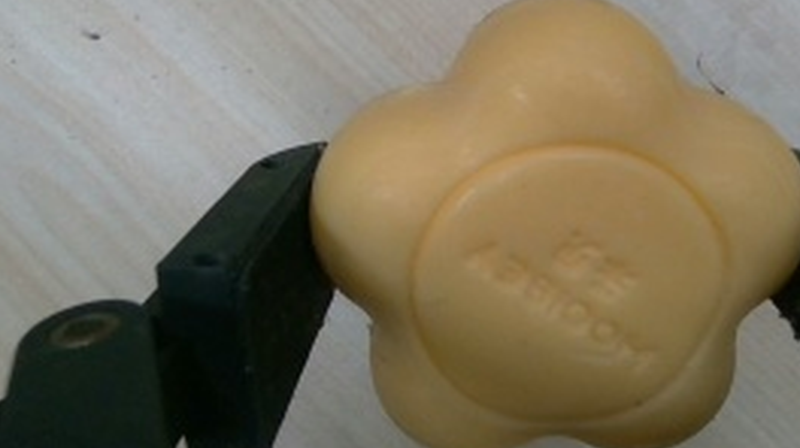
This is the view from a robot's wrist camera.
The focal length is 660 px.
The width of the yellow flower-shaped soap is 5.3 centimeters.
